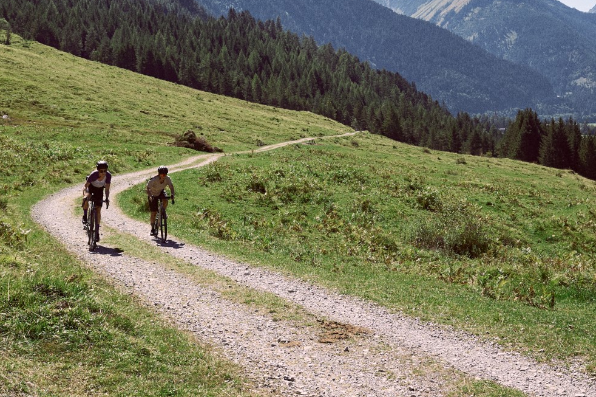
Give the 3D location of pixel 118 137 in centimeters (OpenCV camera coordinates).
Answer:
(-2214, -749, 5710)

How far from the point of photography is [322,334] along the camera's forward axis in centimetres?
1311

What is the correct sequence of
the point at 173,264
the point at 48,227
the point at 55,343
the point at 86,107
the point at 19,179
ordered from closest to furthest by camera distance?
the point at 55,343 → the point at 173,264 → the point at 48,227 → the point at 19,179 → the point at 86,107

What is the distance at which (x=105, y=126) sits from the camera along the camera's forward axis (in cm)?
6305

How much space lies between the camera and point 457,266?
2267 centimetres

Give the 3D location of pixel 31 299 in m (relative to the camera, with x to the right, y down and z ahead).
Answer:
(-6.40, 2.41, 11.17)

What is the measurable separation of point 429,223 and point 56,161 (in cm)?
3138

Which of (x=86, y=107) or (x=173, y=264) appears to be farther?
(x=86, y=107)

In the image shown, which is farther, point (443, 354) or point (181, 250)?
point (181, 250)

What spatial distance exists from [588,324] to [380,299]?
6036 mm

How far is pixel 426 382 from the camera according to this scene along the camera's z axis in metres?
10.9

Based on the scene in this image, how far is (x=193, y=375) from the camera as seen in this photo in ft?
32.9

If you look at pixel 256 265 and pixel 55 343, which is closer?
pixel 55 343

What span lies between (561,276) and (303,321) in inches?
464

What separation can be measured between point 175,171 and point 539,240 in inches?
1116

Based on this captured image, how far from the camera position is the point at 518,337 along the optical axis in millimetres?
13491

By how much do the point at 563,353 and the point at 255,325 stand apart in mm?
7961

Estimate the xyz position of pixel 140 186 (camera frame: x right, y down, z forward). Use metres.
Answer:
(-11.25, -0.83, 33.25)

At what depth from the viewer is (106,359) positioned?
9727 millimetres

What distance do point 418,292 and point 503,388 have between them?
6.74 m

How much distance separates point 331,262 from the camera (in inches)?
840

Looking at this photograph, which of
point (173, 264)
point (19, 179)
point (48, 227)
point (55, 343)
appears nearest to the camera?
point (55, 343)

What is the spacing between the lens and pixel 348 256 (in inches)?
912
